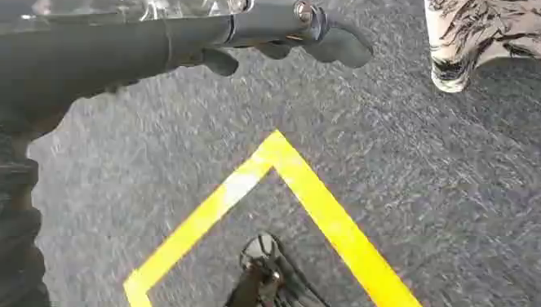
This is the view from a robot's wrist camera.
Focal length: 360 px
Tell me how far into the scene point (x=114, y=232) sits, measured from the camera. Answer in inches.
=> 29.8 in
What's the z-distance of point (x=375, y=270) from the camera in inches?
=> 17.3 in
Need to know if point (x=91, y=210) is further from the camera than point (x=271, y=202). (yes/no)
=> Yes
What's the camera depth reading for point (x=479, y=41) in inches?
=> 14.0 in
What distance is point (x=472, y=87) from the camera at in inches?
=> 16.6 in
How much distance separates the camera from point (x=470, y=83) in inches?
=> 16.6 in
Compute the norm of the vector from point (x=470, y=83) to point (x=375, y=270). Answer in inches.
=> 10.1 in
